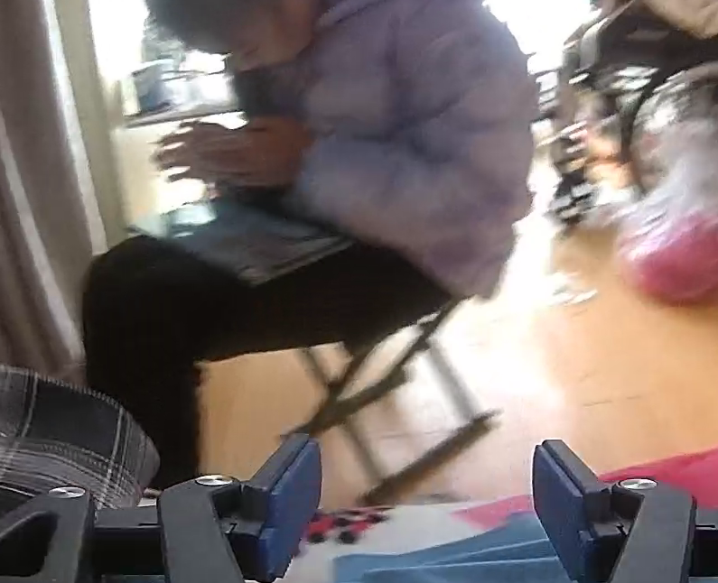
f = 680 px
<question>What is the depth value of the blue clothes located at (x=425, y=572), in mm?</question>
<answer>258 mm</answer>
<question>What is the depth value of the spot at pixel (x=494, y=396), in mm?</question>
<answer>1205 mm</answer>
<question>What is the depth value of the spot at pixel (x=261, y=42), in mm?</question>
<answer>704 mm</answer>
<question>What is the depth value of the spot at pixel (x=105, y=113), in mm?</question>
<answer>1366 mm</answer>
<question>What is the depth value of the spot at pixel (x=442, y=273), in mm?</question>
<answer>828 mm</answer>
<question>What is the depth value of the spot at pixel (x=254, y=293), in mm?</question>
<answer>730 mm</answer>
